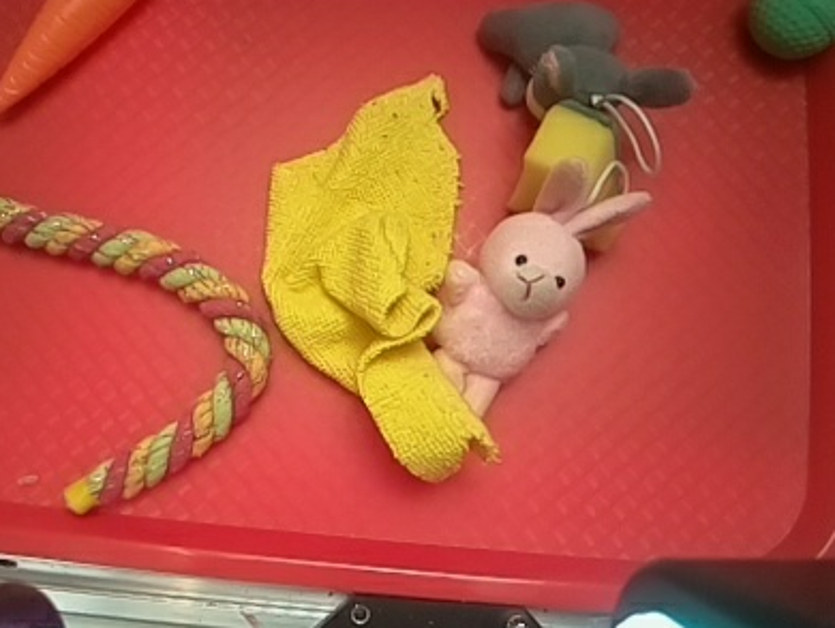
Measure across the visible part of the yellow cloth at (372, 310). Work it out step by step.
True span ~ 12.8 cm
Edge pixels: (349, 130), (390, 447)
Span in pixels = sqrt((390 - 349)**2 + (447 - 130)**2) = 320 px
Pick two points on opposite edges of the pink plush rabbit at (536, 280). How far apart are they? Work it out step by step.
True span ~ 3.8 cm
Edge pixels: (488, 236), (564, 306)
Span in pixels = sqrt((564 - 488)**2 + (306 - 236)**2) = 103 px
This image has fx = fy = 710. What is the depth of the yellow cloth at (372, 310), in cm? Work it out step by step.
Distance from the camera = focal length * true span / span in pixels = 710 * 12.8 / 320 = 28.4 cm
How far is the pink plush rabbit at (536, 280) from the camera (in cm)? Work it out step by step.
Distance from the camera = focal length * true span / span in pixels = 710 * 3.8 / 103 = 26.2 cm
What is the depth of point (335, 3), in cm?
30.4
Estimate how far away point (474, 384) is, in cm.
27.0
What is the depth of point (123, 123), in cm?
30.2
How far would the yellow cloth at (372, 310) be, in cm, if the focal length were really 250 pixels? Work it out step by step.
Distance from the camera = focal length * true span / span in pixels = 250 * 12.8 / 320 = 10.0 cm
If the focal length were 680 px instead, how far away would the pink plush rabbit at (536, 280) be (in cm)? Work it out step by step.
Distance from the camera = focal length * true span / span in pixels = 680 * 3.8 / 103 = 25.1 cm
